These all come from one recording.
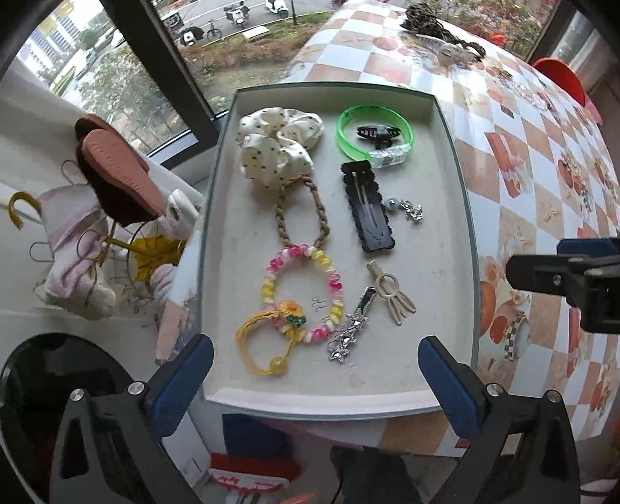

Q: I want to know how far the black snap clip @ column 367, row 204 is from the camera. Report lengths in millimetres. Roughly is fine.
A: 197 mm
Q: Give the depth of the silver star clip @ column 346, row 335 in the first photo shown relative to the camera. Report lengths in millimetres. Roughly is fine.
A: 178 mm
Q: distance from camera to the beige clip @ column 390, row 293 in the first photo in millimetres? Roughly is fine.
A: 185 mm
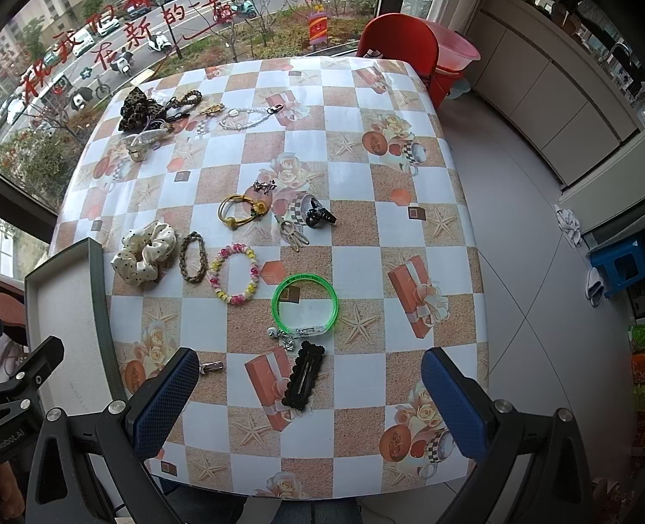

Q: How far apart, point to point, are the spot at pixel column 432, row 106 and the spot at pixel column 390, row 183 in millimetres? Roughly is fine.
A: 231 mm
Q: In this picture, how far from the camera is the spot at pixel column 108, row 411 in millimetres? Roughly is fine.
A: 54 mm
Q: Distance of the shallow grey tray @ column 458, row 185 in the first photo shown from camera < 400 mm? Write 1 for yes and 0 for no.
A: 1
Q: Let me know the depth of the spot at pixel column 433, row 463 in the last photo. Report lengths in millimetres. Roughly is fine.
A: 245 mm
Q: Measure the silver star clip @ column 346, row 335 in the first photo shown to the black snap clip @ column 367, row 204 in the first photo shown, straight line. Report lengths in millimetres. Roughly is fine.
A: 107 mm
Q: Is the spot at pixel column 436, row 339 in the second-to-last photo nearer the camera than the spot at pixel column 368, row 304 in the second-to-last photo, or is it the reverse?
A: the spot at pixel column 436, row 339 in the second-to-last photo
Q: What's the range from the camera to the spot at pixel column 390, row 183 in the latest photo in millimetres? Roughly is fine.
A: 360 mm
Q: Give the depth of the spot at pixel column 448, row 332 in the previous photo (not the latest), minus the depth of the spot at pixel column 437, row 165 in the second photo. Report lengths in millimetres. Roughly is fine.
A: -194 mm
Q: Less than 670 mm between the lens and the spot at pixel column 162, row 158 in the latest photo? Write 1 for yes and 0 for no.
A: 1
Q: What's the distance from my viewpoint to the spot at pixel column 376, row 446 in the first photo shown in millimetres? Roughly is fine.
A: 158 mm
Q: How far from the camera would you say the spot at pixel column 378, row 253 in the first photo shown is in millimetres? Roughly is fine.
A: 193 mm
